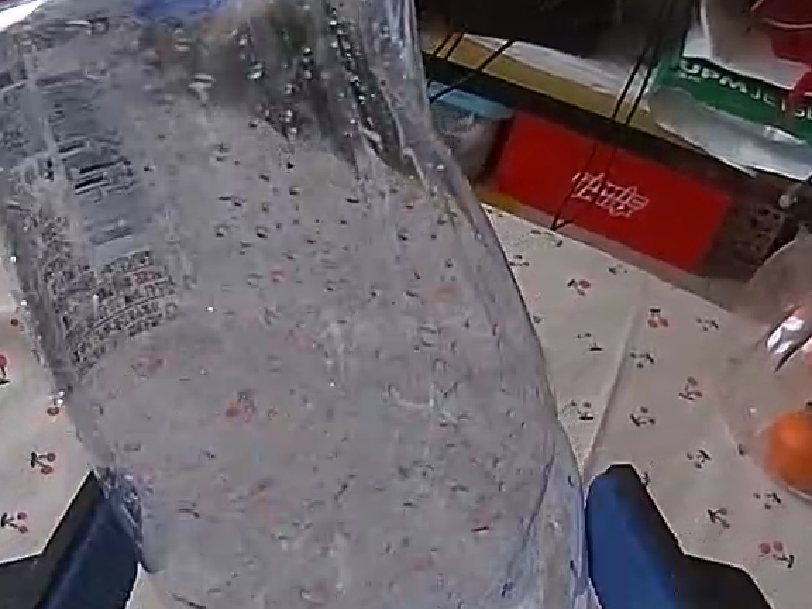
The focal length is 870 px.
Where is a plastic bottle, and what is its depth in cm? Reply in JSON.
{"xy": [275, 308], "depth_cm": 10.2}
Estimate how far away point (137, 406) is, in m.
0.10
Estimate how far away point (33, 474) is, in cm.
31.4
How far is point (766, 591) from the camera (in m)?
0.32
